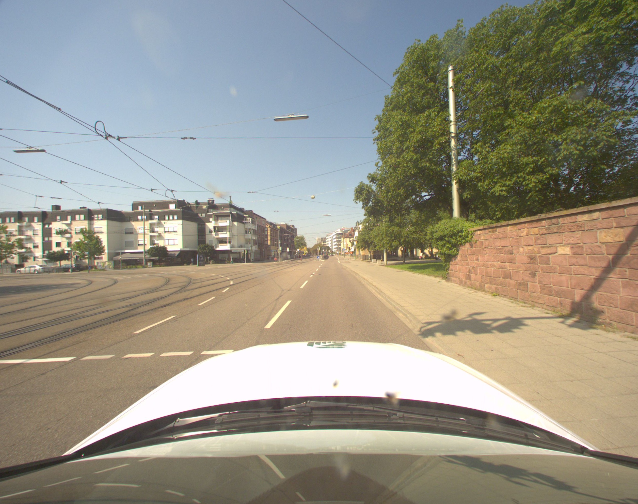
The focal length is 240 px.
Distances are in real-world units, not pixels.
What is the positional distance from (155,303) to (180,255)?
51045mm

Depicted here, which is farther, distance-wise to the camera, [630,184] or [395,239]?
[395,239]

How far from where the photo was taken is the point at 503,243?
658 centimetres

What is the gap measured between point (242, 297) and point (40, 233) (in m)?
70.4

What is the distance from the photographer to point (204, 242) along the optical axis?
2321 inches

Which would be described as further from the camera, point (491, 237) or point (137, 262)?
point (137, 262)

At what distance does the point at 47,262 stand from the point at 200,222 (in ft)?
100

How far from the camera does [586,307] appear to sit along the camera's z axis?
445 centimetres

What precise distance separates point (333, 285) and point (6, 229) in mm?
65755

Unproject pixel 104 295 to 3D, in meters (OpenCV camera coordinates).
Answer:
(-10.25, 2.08, 11.16)

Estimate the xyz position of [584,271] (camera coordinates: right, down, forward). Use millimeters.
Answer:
(4897, 385, 4473)

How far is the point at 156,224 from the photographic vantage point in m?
53.1

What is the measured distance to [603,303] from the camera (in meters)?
4.18

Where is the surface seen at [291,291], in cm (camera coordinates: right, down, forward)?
(-137, 168, 1007)

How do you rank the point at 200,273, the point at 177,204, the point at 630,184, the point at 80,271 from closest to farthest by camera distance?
1. the point at 630,184
2. the point at 200,273
3. the point at 80,271
4. the point at 177,204

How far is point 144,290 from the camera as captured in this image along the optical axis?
12.4 meters

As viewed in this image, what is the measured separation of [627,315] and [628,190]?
19461 mm

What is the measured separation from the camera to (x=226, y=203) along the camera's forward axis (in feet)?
203

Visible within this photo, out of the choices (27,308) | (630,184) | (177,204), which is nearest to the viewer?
(27,308)

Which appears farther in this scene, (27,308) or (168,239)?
(168,239)

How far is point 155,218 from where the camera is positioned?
52967 millimetres

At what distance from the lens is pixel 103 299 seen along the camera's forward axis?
9961 millimetres

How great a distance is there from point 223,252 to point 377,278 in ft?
183
